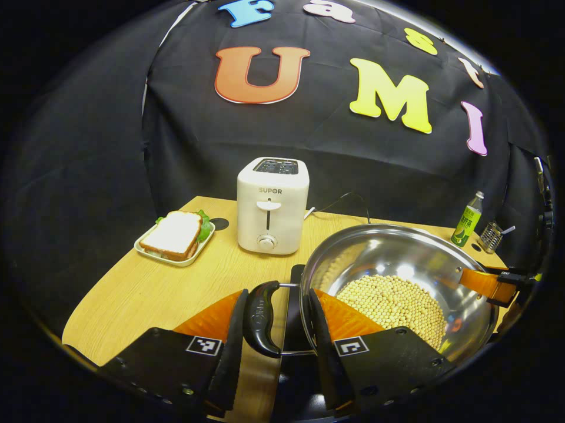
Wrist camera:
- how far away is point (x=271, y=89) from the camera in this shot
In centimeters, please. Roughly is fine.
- 46 centimeters
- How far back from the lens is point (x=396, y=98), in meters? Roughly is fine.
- 0.45 meters
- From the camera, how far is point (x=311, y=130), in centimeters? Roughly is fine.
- 52 centimeters
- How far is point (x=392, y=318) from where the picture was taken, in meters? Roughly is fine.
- 0.16 meters
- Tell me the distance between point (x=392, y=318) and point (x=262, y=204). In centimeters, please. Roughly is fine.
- 25 centimeters
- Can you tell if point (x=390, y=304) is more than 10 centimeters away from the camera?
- yes
